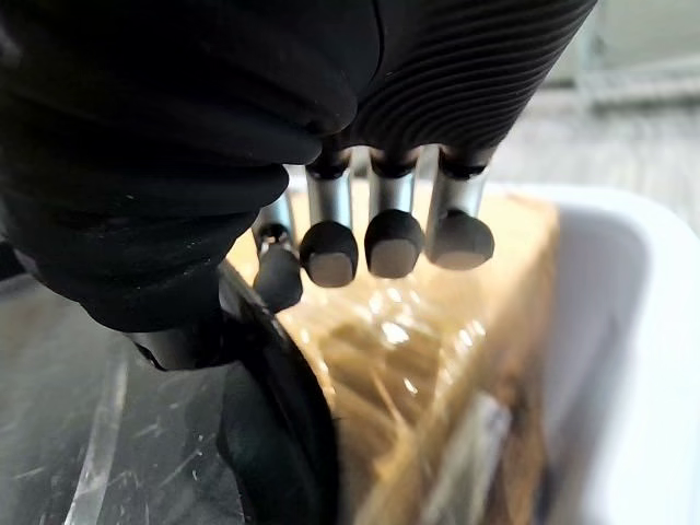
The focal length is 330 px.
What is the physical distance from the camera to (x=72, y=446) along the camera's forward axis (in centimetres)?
14.1

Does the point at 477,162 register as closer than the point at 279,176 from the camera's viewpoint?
No

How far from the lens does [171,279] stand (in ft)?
0.210

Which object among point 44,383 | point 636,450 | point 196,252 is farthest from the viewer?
point 44,383

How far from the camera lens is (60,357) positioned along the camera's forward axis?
16.7 cm

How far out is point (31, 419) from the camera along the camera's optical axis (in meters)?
0.146

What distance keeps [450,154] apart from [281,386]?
3.17 inches

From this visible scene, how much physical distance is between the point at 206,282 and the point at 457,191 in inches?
3.16

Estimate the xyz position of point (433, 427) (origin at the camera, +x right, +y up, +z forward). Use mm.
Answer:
(30, -50, 110)

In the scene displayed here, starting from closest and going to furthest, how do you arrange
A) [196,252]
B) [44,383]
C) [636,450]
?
[196,252] → [636,450] → [44,383]

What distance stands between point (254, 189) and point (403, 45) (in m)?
0.039

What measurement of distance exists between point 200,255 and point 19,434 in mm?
159

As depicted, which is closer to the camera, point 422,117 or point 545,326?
point 422,117

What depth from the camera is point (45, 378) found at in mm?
159

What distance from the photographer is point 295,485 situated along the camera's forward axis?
81 millimetres

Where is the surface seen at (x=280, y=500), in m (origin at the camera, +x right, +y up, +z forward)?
(-0.016, -0.055, 0.081)

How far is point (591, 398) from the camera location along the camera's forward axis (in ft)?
0.416

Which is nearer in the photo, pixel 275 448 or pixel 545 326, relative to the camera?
pixel 275 448

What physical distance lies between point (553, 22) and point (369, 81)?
0.037m

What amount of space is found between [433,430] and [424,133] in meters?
0.092

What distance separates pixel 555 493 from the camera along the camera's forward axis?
4.65 inches

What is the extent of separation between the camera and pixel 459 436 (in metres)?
0.119

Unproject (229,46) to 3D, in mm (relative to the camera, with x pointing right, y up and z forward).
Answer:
(-15, 30, 43)
